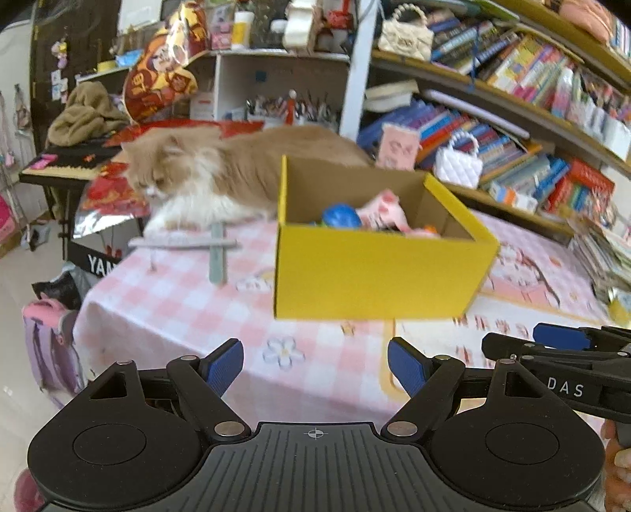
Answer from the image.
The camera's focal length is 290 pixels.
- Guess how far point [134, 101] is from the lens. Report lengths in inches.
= 25.2
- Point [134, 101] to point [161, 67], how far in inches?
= 5.2
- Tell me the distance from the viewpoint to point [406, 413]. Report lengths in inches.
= 2.6
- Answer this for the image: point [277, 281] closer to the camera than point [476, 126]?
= yes
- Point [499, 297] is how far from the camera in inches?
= 15.6
